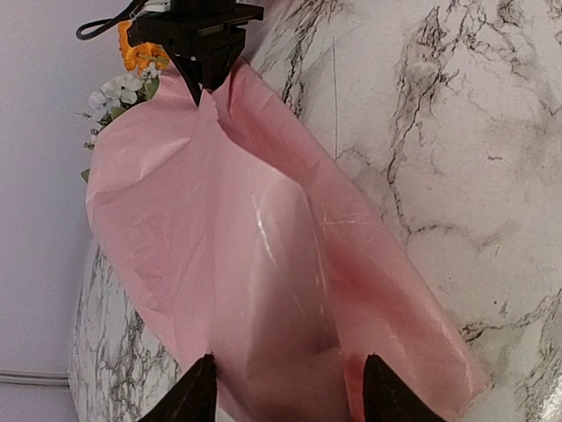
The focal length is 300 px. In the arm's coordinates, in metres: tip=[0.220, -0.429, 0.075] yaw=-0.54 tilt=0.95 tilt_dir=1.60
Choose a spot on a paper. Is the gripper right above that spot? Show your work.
Paper: at (248, 252)
Going straight down, the gripper lands at: (289, 371)
Error right in the image ≈ 0.003 m
Error up in the image ≈ 0.038 m
Image right, in the arm's axes = (cos(yaw), sin(yaw)) = (cos(-0.54), sin(-0.54)) = (0.858, -0.514)
Image up, in the arm's axes = (-sin(yaw), cos(yaw)) = (0.514, 0.858)
Move = error right × image right + error up × image up = 0.003 × (0.858, -0.514) + 0.038 × (0.514, 0.858) = (0.022, 0.031) m
Goal = tip + move = (0.220, -0.429) + (0.022, 0.031) = (0.242, -0.398) m
Distance to move = √(0.022² + 0.031²) = 0.038 m
Lined up (within 0.02 m)? 0.038 ≥ 0.02, so no
